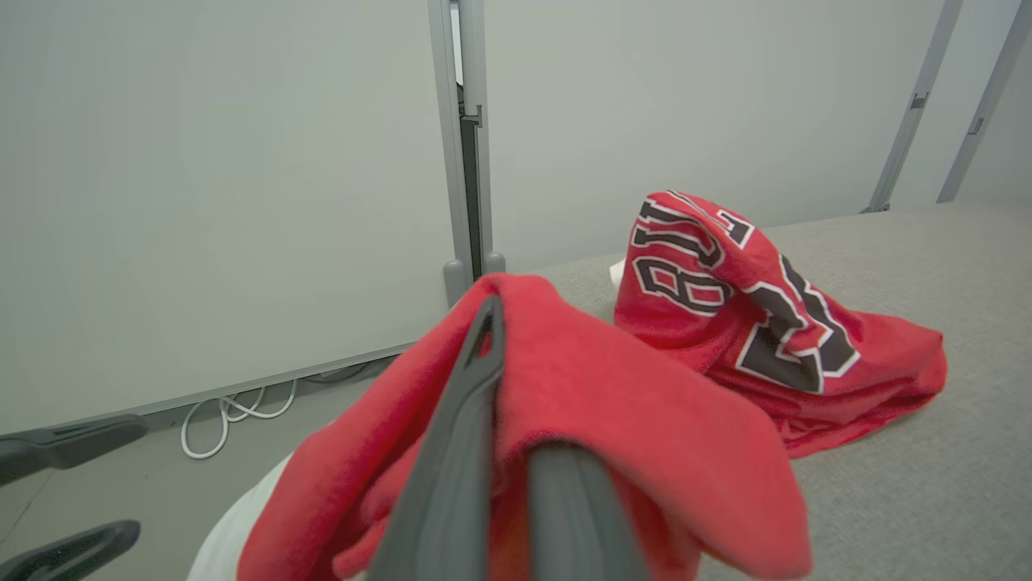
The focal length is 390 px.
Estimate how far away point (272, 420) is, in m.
0.723
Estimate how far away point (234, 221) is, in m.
0.571
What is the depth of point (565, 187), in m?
0.732
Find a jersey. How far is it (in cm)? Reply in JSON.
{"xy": [725, 282], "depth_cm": 20.2}
